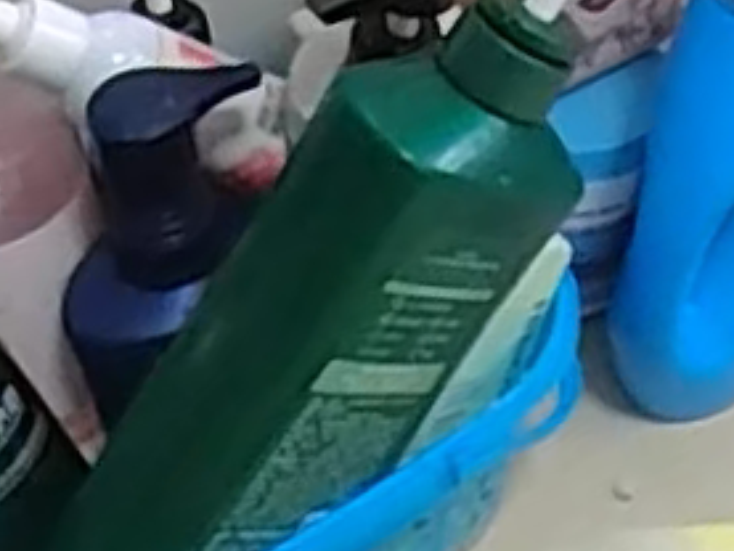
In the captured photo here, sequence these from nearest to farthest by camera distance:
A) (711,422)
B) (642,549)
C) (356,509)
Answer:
1. (642,549)
2. (356,509)
3. (711,422)

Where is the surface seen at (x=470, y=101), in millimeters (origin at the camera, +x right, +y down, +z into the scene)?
(28, -47, 437)

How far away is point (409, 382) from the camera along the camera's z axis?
0.478 meters

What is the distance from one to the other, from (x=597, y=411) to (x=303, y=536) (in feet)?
0.742

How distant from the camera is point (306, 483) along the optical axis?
1.605ft

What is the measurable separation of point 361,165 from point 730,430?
12.39 inches

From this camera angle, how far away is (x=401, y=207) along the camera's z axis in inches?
16.98

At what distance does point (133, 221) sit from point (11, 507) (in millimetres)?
100

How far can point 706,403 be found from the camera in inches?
26.79

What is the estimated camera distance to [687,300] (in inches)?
24.36

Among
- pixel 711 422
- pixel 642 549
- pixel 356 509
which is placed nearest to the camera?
pixel 642 549

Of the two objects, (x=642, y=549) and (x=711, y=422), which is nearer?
(x=642, y=549)

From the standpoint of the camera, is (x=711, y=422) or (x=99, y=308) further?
(x=711, y=422)

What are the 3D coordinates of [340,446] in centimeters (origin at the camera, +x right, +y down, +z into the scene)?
(-0.8, 5.1, 48.5)

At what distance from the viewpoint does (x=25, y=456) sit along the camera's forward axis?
515 millimetres

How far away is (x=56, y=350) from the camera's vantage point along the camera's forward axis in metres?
0.556

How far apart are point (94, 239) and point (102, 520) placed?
0.313 feet

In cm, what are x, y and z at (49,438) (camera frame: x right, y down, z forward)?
(-10.3, 5.3, 53.0)

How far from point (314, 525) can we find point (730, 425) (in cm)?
26.4

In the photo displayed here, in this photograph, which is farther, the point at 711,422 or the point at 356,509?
the point at 711,422

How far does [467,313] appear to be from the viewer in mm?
470

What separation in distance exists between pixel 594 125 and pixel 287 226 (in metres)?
0.214

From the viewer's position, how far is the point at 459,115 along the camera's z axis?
43.8cm
